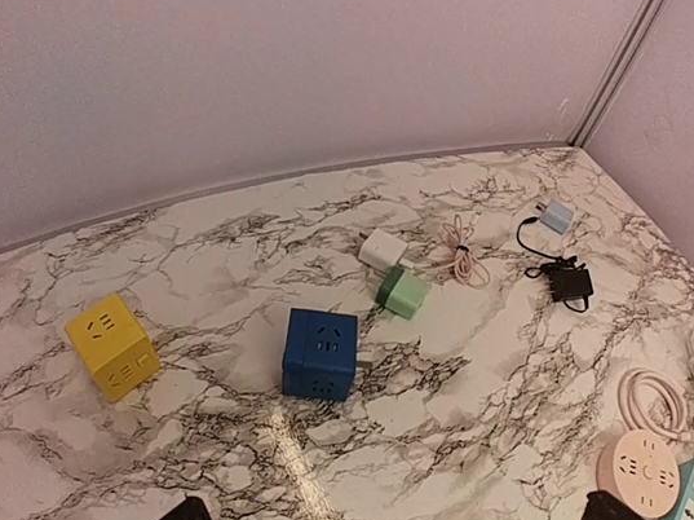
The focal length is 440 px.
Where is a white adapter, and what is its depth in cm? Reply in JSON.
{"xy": [383, 249], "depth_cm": 47.9}
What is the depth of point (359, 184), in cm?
57.9
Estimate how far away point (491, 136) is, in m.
0.744
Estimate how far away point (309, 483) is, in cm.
33.8
